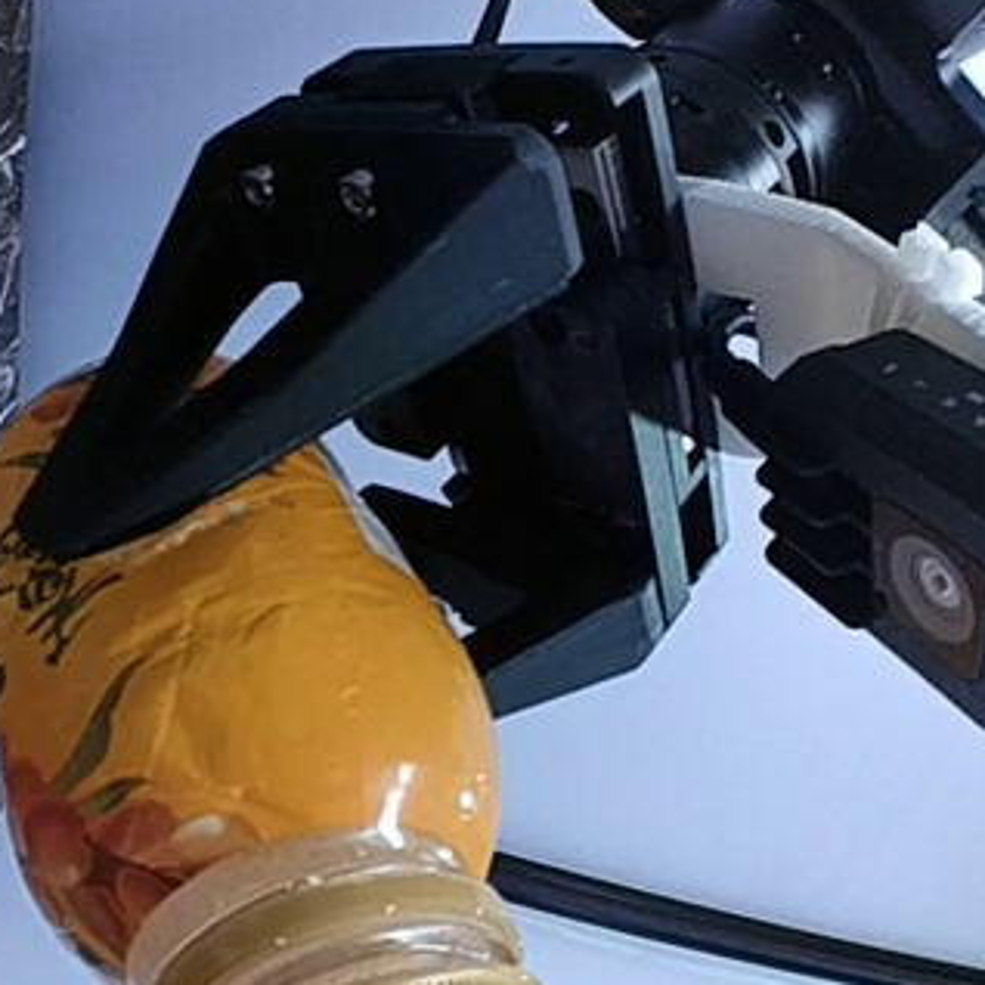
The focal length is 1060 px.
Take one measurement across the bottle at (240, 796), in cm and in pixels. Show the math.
Real size: about 5.6 cm
Opposite edges: (21, 854), (494, 731)
Size in the image = sqrt((494 - 21)^2 + (854 - 731)^2) = 489 px
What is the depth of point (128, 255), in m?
0.574
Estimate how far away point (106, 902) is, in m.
0.103
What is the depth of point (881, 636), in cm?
13.1
